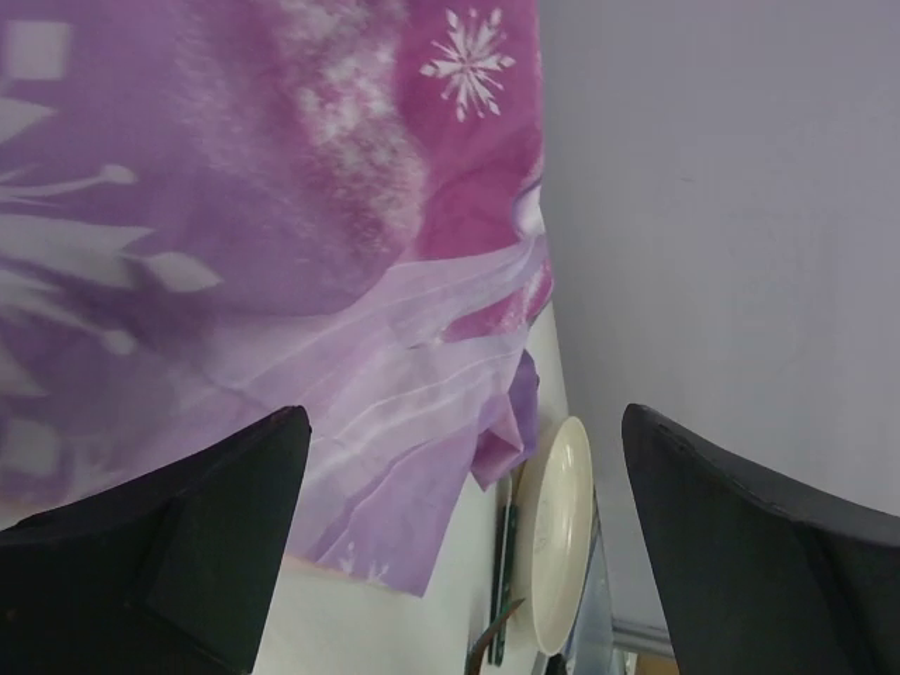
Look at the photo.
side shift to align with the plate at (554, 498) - Right by 0.092 m
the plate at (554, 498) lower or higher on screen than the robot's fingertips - Lower
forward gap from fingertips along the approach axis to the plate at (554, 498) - 0.143 m
